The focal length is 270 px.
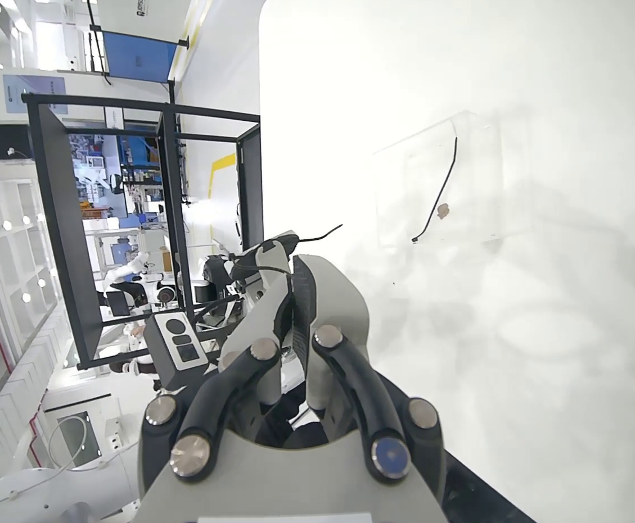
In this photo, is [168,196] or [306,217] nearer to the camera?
[306,217]

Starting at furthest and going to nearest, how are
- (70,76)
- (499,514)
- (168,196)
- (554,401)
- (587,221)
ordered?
(70,76)
(168,196)
(499,514)
(554,401)
(587,221)

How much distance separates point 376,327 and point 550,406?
0.606 ft

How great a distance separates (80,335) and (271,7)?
92.9cm

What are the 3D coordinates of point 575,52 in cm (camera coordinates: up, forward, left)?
(13.6, 15.9, -17.0)

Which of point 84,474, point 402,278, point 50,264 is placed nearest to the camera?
point 402,278

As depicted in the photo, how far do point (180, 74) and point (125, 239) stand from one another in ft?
6.993

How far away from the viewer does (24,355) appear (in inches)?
108.72

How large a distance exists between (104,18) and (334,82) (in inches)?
117.26

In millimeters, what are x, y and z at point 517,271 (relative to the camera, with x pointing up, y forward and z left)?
(-8, 214, -156)

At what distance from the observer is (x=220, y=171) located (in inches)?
99.66

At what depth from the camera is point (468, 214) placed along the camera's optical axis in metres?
0.239

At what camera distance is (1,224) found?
2874 mm

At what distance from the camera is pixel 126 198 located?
305.1 centimetres

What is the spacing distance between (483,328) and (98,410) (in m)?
4.732

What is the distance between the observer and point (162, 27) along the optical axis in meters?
2.191

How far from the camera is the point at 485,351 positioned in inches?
9.60

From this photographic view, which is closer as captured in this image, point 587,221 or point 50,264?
point 587,221

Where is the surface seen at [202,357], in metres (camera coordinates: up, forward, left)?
(-0.089, 0.246, 0.107)

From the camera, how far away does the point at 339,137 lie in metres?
0.364

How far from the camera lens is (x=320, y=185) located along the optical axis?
413 mm

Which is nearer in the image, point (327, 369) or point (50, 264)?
point (327, 369)

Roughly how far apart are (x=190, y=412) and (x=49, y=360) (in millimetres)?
4546
